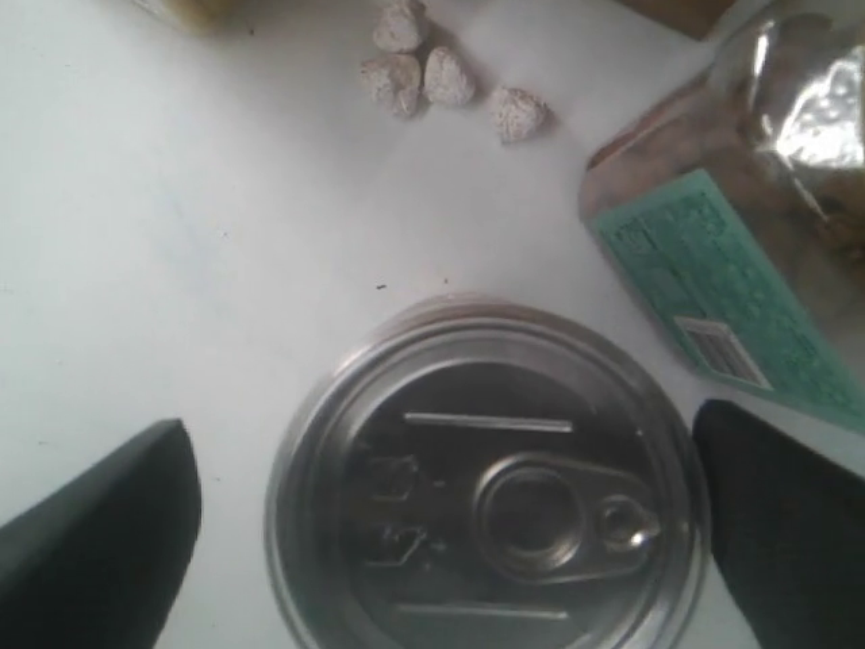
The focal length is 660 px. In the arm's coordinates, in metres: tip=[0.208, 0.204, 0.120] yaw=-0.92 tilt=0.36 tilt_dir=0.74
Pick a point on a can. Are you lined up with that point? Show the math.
Can: at (488, 500)
Where the gripper would land: (427, 470)
Error right in the picture ≈ 0.009 m
Error up in the picture ≈ -0.001 m
Picture right, in the arm's axes = (cos(yaw), sin(yaw)) = (cos(-0.92), sin(-0.92)) = (0.606, -0.796)
Picture up, in the arm's axes = (-sin(yaw), cos(yaw)) = (0.796, 0.606)
Move = error right × picture right + error up × picture up = 0.009 × (0.606, -0.796) + (-0.001) × (0.796, 0.606) = (0.005, -0.008) m
Target = tip + move = (0.208, 0.204) + (0.005, -0.008) = (0.213, 0.196) m
Distance to move = √(0.005² + (-0.008)²) = 0.009 m
Lined up (within 0.02 m)? 0.009 < 0.02, so yes
